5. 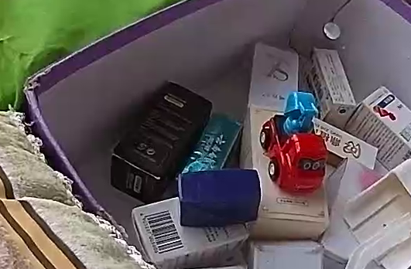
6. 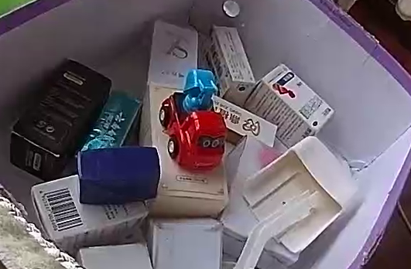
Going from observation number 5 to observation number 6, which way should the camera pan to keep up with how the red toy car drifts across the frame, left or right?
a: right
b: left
b
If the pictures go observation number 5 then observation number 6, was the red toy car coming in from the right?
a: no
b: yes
b
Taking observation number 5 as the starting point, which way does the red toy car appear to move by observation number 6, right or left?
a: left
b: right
a
